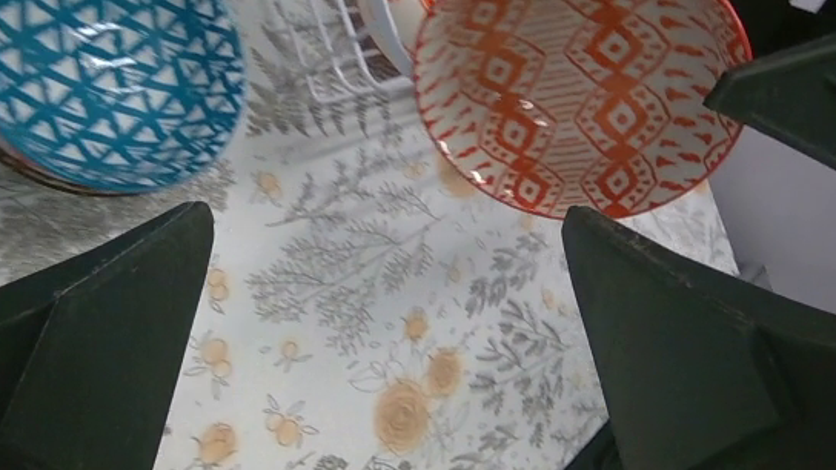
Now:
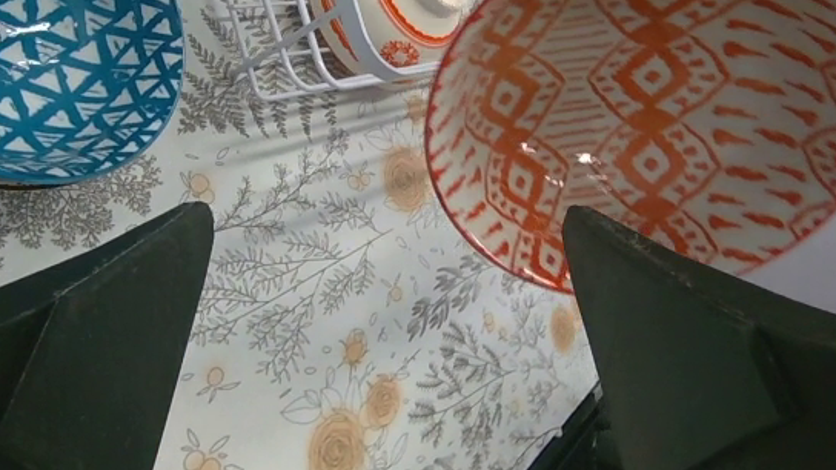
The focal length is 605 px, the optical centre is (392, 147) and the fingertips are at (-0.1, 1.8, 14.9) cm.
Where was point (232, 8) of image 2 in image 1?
[288, 21]
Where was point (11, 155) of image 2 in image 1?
[110, 169]
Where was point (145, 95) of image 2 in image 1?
[214, 110]
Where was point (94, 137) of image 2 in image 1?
[174, 149]
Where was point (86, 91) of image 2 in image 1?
[166, 109]
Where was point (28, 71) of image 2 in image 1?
[119, 95]
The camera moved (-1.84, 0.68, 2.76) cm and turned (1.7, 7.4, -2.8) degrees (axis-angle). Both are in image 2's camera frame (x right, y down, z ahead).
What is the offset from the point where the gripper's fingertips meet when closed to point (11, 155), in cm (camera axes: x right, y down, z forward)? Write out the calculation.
Match in image 1: (110, 169)
Lens distortion: small
With the camera's turn undone = (110, 169) rotated by (-1.7, -7.4, 2.8) degrees = (6, 172)
Disparity in y = 172 - 155 = 17 px
Pixels from centre = 172 - 147 = 25 px
Depth = (focal length * move down - pixels from centre * move ahead) / disparity = (605 * 0.68 - 25 * 2.76) / 17 = (411.4 - 69) / 17 = 342.4 / 17 = 20.1 cm
Right of the camera = (x - centre x) * depth / focal length = (11 - 392) * 20.1 / 605 = -12.7 cm
Down from the camera = (y - centre y) * depth / focal length = (155 - 147) * 20.1 / 605 = 0.3 cm
Offset = (right, down, depth) - fingertips = (-12.7, 0.3, 20.1) - (-0.1, 1.8, 14.9) = (-12.6, -1.5, 5.2) cm
Between the fingers? no
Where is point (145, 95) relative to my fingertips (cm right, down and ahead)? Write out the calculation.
Match in image 1: (214, 110)
Lens distortion: small
With the camera's turn undone = (214, 110) rotated by (-1.7, -7.4, 2.8) degrees = (127, 116)
Disparity in y = 116 - 95 = 21 px
Pixels from centre = 116 - 147 = -31 px
Depth = (focal length * move down - pixels from centre * move ahead) / disparity = (605 * 0.68 - (-31) * 2.76) / 21 = (411.4 - (-85.56)) / 21 = 496.96 / 21 = 23.7 cm
Right of the camera = (x - centre x) * depth / focal length = (145 - 392) * 23.7 / 605 = -9.7 cm
Down from the camera = (y - centre y) * depth / focal length = (95 - 147) * 23.7 / 605 = -2.0 cm
Offset = (right, down, depth) - fingertips = (-9.7, -2.0, 23.7) - (-0.1, 1.8, 14.9) = (-9.6, -3.8, 8.8) cm
Between the fingers? no
